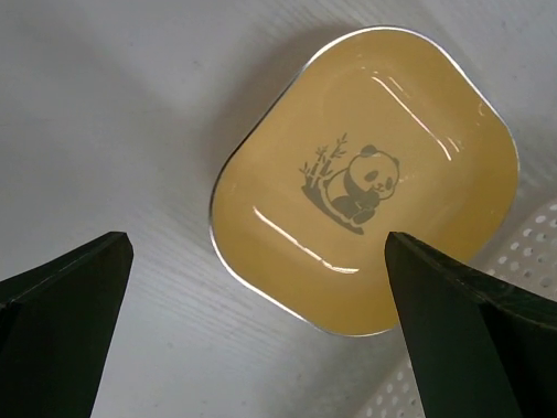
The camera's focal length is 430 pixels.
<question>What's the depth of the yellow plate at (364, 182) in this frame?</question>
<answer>244 mm</answer>
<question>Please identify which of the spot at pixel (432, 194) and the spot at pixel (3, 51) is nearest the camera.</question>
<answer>the spot at pixel (3, 51)</answer>
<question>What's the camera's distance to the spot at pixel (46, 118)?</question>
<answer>198 mm</answer>
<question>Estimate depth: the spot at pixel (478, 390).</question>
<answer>88 mm</answer>
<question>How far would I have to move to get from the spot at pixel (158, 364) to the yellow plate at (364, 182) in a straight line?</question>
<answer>164 mm</answer>
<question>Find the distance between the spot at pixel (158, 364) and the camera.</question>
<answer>262 mm</answer>
